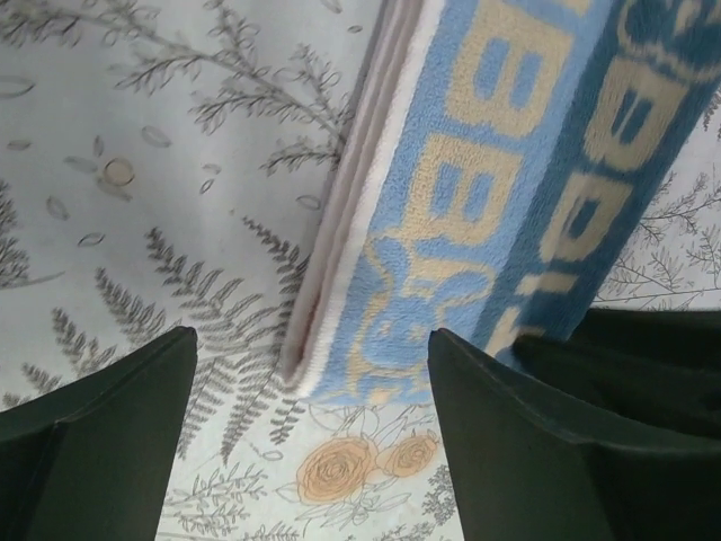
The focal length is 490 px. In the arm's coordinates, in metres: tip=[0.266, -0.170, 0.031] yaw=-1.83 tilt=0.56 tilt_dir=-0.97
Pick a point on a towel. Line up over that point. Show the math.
Towel: pixel (551, 95)
Spot straight below the gripper: (282, 298)
Gap right in the image ≈ 0.090 m
Gap up in the image ≈ 0.067 m
Image right, in the arm's axes = (cos(yaw), sin(yaw)) = (cos(-1.83), sin(-1.83)) = (-0.256, -0.967)
Image up, in the arm's axes = (-sin(yaw), cos(yaw)) = (0.967, -0.256)
Move = gap right * image right + gap up * image up = 0.090 * (-0.256, -0.967) + 0.067 * (0.967, -0.256) = (0.042, -0.104) m
Target = tip + move = (0.266, -0.170) + (0.042, -0.104) = (0.308, -0.274) m
Distance to move = sqrt(0.042^2 + (-0.104)^2) = 0.112 m
Lined up before the move (within 0.02 m)? 0.112 >= 0.02, so no
